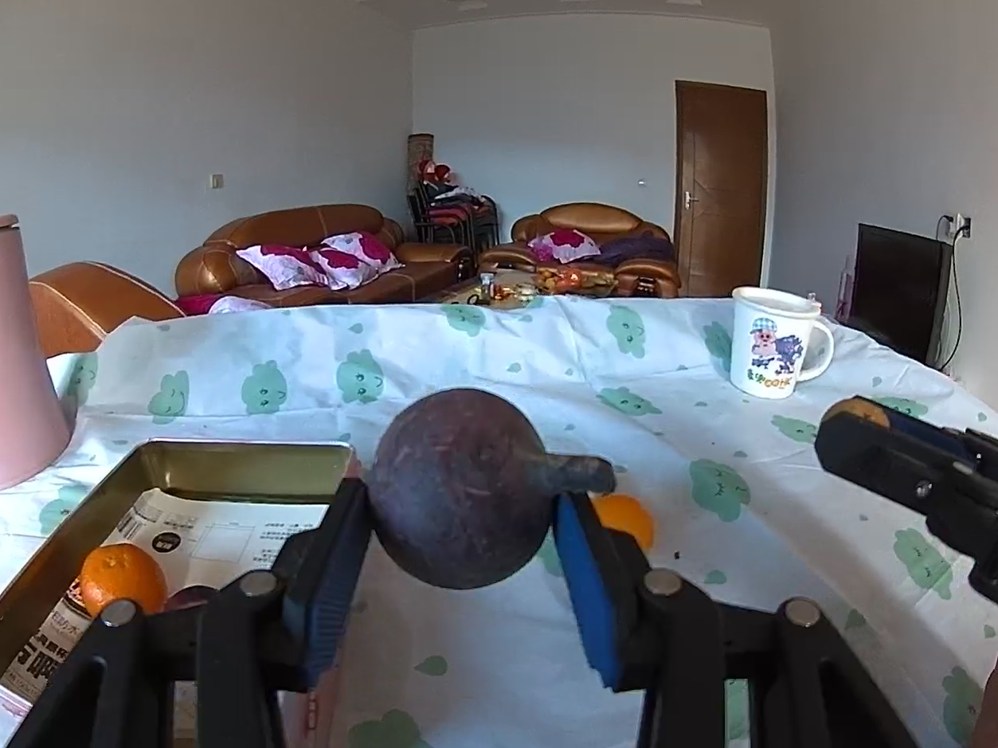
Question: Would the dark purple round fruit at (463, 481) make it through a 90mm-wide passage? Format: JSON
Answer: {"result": true}

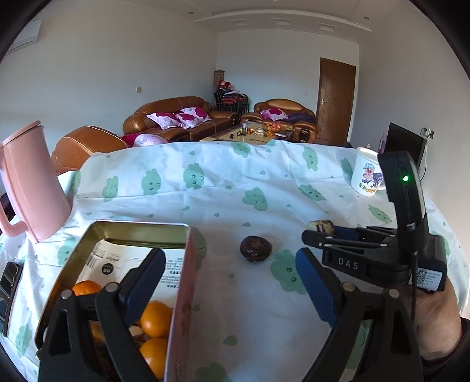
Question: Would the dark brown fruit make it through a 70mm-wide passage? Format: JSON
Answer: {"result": true}

